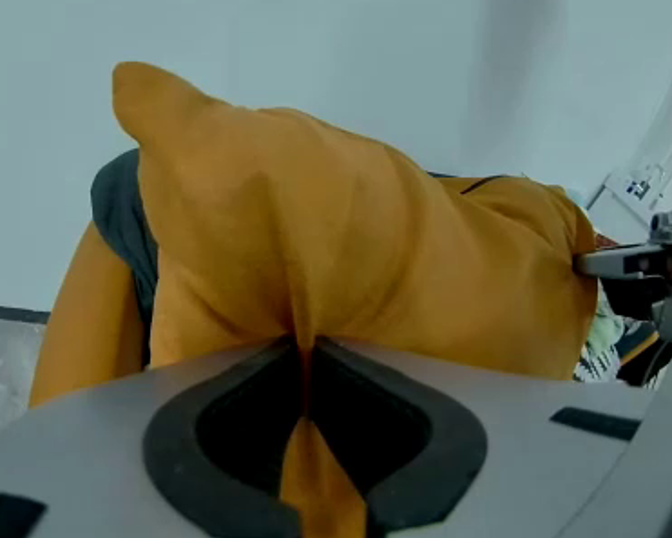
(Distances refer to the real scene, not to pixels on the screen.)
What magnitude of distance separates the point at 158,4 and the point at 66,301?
412 millimetres

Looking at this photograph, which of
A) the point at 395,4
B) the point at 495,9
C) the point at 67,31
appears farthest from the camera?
the point at 495,9

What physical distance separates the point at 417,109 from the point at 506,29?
0.252 m

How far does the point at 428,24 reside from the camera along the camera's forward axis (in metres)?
0.326

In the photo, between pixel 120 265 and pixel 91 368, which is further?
pixel 120 265

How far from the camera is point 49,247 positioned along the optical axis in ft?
1.258

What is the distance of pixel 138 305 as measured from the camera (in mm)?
369

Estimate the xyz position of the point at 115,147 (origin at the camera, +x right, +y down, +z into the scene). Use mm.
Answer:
(-338, -172, 308)

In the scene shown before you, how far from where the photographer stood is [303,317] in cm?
11.0

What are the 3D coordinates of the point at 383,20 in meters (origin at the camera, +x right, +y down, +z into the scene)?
(0.084, -0.363, 0.305)

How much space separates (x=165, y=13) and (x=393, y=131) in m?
0.423

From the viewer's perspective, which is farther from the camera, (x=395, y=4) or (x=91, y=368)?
(x=395, y=4)

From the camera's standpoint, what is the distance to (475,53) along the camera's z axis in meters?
0.388

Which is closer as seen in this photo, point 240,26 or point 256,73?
point 240,26

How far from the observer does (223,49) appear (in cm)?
26.8

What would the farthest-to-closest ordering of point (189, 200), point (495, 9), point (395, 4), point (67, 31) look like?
1. point (495, 9)
2. point (395, 4)
3. point (67, 31)
4. point (189, 200)

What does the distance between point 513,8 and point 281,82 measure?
47.6 cm

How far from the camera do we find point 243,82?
0.314m

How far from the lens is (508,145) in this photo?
615mm

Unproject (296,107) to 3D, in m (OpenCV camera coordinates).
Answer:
(-0.059, -0.251, 0.374)

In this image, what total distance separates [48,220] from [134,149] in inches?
9.80

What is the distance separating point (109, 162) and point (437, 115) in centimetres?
59.8

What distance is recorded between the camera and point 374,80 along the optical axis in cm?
38.0
